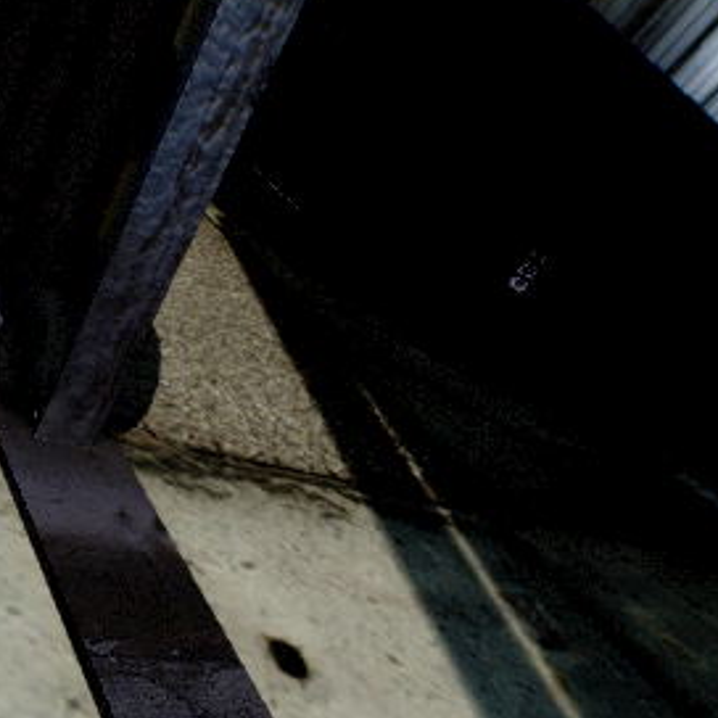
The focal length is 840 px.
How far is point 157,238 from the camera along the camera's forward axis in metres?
2.56

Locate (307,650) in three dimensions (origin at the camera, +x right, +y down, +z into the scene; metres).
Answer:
(-0.16, 0.91, 2.53)

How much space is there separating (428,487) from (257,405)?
1035 millimetres

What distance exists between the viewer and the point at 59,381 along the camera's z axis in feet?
8.54

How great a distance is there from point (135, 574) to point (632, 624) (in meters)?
3.01

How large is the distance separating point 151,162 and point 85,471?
96 centimetres

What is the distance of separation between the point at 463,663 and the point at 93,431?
1.57 metres

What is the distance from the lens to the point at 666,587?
209 inches

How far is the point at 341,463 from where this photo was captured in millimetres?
4135

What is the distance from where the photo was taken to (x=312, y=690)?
7.75 ft

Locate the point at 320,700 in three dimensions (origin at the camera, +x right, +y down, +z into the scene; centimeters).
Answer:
(-11, 100, 234)

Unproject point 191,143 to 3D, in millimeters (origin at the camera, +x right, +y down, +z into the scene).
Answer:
(-479, -569, 2482)

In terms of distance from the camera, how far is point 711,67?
62.4ft

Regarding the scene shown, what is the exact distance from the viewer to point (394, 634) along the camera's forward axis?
2.93 metres

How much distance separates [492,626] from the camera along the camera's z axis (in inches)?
135

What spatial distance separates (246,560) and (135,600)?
665mm

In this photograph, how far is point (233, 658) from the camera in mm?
2202
